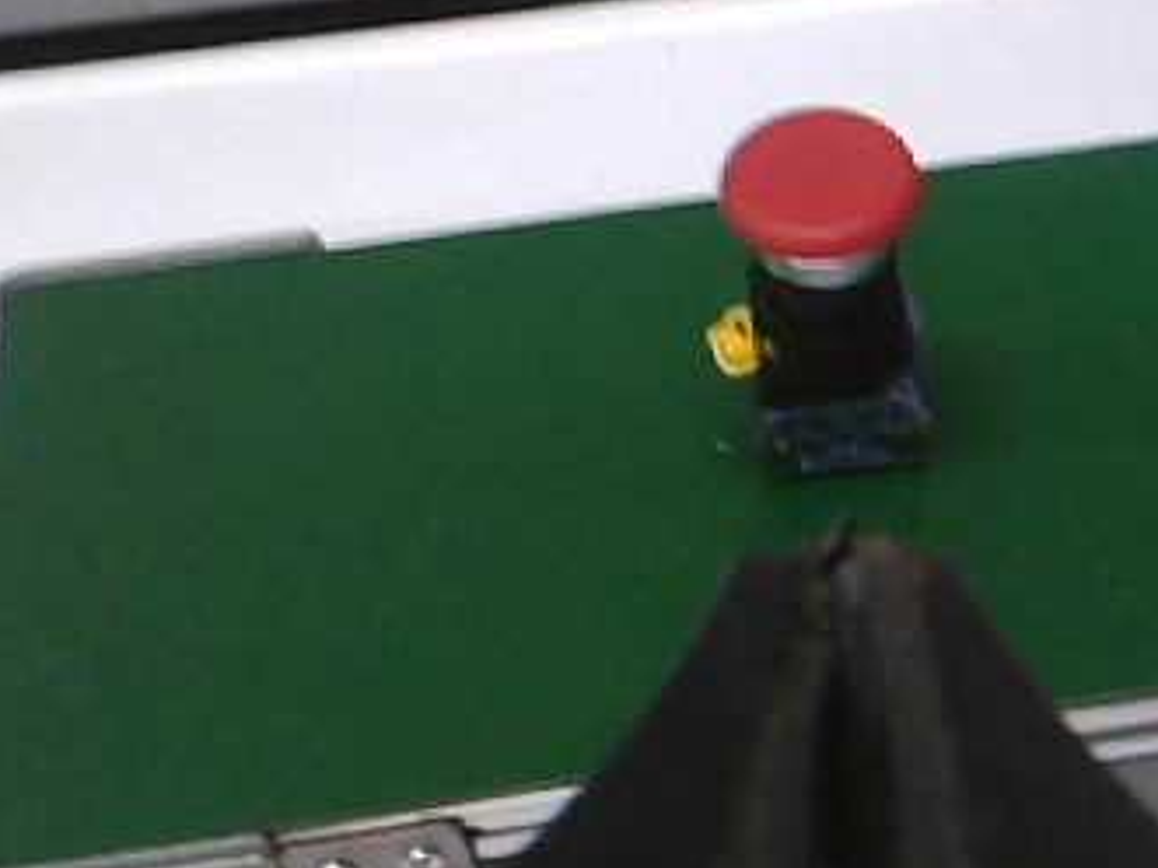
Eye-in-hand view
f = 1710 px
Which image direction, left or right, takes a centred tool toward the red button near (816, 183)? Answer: right
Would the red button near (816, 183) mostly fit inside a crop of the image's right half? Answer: yes
